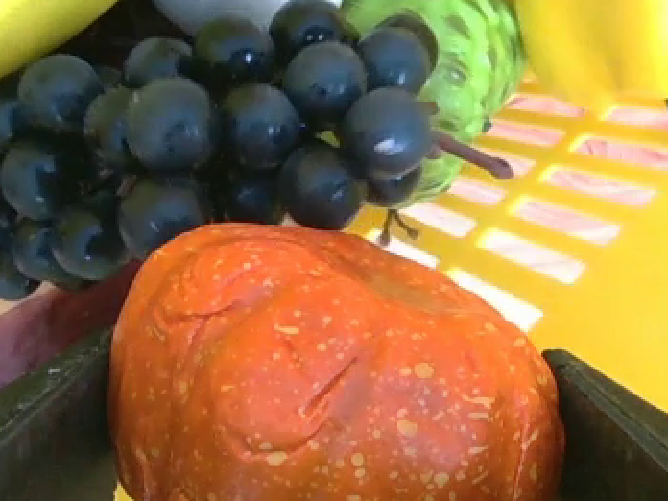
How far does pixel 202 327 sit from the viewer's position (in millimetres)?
107

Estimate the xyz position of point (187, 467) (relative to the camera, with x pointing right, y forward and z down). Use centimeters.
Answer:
(-2.0, 10.2, 3.0)

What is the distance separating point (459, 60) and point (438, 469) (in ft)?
0.449

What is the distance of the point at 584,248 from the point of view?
207 mm

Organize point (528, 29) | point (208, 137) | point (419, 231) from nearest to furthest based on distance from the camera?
point (208, 137) → point (528, 29) → point (419, 231)

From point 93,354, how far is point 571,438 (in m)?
0.082

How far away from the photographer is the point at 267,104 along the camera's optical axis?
6.13 inches

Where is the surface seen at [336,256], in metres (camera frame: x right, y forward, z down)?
(0.000, 0.121, 0.001)

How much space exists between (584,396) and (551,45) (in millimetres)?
128

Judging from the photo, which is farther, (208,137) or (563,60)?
(563,60)

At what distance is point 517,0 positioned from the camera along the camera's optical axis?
0.220 meters

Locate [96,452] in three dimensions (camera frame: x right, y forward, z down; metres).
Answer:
(-0.040, 0.126, 0.034)

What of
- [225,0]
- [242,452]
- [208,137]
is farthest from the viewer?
[225,0]

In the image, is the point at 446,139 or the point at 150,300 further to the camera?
the point at 446,139

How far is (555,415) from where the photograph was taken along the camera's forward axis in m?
0.120

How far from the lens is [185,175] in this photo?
0.510 ft

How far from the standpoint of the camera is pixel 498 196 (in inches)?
9.66

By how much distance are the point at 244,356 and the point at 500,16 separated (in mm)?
156

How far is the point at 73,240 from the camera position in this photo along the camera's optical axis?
0.169 metres

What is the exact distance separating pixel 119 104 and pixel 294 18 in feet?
0.144

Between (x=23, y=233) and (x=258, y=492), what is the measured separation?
113mm

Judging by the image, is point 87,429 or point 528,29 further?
point 528,29

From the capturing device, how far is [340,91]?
0.516 feet
